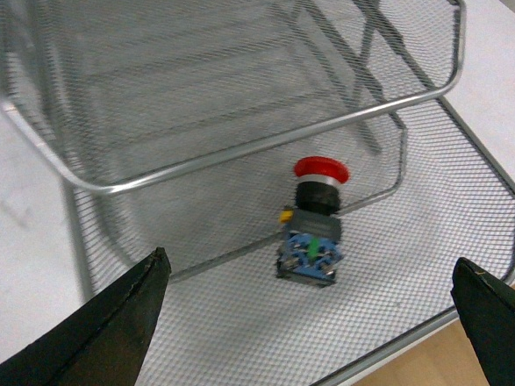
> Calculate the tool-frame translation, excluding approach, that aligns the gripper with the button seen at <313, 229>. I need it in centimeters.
It's 1.6 cm right and 6.2 cm down.
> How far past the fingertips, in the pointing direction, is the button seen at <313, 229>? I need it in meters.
0.091 m more.
